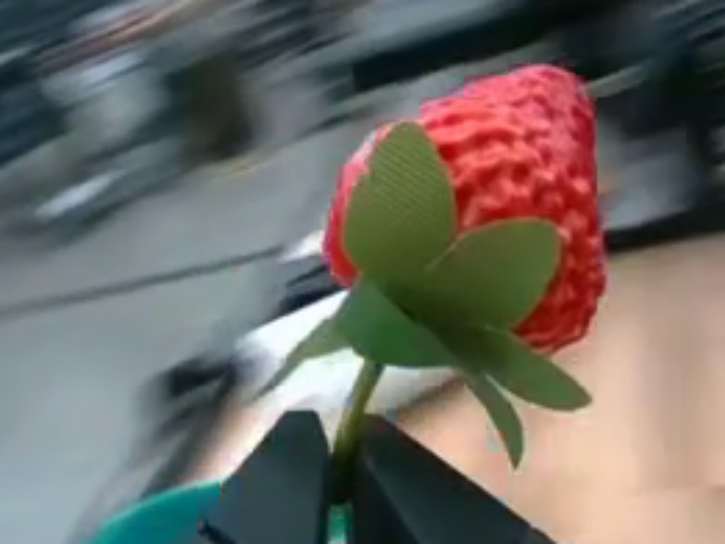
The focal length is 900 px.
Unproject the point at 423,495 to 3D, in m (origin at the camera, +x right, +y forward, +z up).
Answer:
(0.005, 0.081, -0.020)

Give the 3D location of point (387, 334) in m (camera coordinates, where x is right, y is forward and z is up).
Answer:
(0.002, 0.098, -0.007)

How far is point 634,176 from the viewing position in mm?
749

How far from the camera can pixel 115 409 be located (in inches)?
107.69

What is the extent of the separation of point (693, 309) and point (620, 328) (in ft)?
0.156

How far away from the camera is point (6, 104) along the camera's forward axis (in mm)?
4367

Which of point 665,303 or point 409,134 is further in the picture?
point 665,303

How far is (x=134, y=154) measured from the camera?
4592 mm

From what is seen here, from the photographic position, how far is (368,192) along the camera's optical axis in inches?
3.85

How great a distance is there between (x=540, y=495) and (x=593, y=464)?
0.036 m

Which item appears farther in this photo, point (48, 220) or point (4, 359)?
point (48, 220)

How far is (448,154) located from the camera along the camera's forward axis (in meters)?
0.098

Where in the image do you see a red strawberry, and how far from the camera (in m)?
[506, 209], 0.096 m

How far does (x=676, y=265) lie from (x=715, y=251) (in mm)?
29

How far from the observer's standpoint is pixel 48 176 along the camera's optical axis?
451.2 cm

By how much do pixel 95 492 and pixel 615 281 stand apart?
1953 millimetres

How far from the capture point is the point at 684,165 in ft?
2.326

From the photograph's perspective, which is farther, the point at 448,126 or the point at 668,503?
the point at 668,503
